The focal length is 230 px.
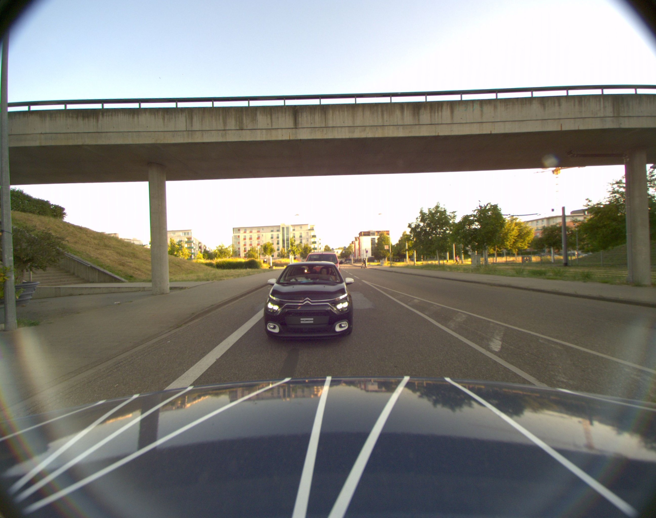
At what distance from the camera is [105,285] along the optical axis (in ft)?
45.4

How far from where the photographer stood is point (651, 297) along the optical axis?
26.3 feet

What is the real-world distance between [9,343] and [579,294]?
1677 centimetres

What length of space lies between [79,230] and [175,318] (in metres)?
22.7

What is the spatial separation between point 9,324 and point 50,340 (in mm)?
970

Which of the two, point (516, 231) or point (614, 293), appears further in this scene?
point (516, 231)

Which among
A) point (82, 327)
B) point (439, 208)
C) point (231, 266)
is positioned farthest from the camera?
point (231, 266)

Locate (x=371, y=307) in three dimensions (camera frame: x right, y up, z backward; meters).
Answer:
(1.39, -1.54, -7.69)

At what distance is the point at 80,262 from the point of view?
14458mm

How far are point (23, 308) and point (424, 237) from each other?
3156cm

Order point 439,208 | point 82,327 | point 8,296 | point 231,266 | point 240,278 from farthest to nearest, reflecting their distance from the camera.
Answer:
1. point 231,266
2. point 439,208
3. point 240,278
4. point 82,327
5. point 8,296

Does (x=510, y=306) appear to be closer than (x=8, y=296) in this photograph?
No

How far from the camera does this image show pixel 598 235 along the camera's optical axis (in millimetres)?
25329

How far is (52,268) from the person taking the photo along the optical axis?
911 cm

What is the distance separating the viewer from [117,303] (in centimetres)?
865

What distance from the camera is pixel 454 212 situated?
27333 millimetres

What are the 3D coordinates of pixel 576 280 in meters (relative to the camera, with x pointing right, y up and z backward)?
(13.38, -1.02, -12.48)

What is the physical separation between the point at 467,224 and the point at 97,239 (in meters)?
32.3

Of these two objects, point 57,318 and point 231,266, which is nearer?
point 57,318

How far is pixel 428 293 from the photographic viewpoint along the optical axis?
34.0 ft

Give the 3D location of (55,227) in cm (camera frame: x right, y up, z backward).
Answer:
(-2130, 264, -1791)

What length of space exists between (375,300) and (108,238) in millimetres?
26694

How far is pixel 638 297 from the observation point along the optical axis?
8088 millimetres
